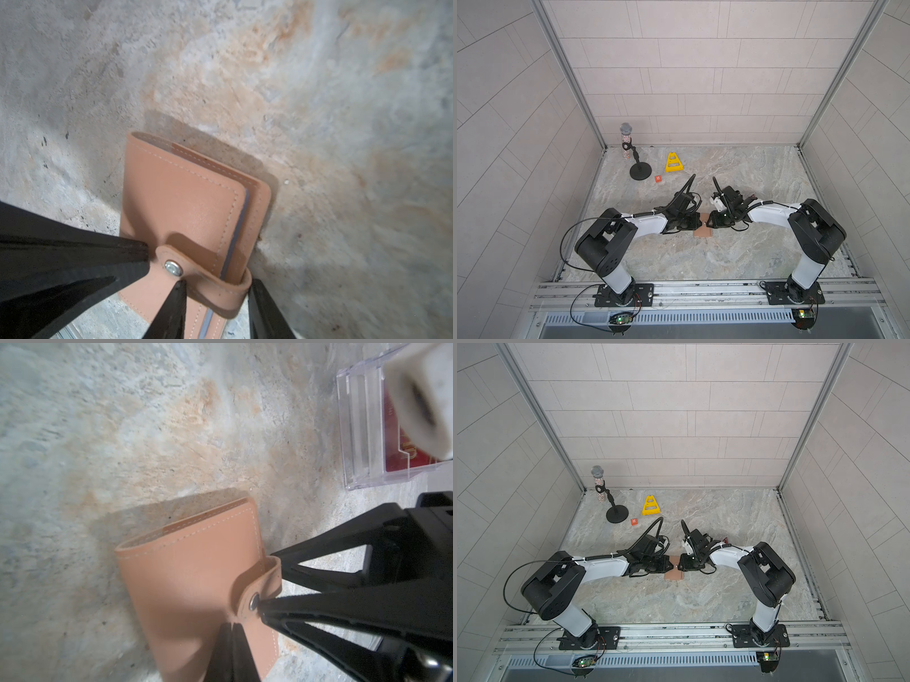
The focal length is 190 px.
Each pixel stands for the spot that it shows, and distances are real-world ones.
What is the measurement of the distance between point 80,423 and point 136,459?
0.021 m

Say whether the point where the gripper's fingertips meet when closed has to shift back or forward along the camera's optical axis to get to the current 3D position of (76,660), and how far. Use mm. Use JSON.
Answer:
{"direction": "back", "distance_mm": 20}

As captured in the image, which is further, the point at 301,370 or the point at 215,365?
the point at 301,370

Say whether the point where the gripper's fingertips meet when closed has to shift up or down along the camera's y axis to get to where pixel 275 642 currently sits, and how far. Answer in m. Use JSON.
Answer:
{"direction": "down", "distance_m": 0.032}

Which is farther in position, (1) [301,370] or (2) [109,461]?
(1) [301,370]

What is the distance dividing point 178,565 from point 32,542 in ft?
0.163

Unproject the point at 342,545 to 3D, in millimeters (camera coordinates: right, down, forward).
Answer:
(69, 18, 110)

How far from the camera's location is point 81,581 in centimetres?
7.2

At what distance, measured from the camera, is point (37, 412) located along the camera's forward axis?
0.212 feet

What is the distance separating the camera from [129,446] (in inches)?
3.16

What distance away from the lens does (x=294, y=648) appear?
156 mm

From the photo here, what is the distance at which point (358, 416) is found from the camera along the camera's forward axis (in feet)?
0.626

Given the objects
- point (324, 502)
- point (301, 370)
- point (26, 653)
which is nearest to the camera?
point (26, 653)

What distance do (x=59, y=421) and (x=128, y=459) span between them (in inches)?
0.89

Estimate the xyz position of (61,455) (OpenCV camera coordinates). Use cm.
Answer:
(-5.8, -1.9, 6.8)

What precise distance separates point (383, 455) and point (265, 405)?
0.460 feet

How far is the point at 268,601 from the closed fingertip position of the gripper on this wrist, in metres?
0.027

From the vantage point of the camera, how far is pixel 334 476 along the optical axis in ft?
0.594

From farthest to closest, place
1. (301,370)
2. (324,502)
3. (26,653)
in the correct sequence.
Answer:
1. (324,502)
2. (301,370)
3. (26,653)

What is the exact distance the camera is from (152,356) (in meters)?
0.084

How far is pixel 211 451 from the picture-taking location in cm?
10.2

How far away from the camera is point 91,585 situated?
2.91 inches

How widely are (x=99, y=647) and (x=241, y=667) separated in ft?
0.192

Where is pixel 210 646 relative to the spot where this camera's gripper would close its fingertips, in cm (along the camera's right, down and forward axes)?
(-0.9, 1.0, 0.4)

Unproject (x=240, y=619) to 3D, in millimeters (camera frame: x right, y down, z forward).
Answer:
(8, 56, 105)

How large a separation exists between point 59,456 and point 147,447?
0.030m

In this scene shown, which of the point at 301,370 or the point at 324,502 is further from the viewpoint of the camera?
the point at 324,502
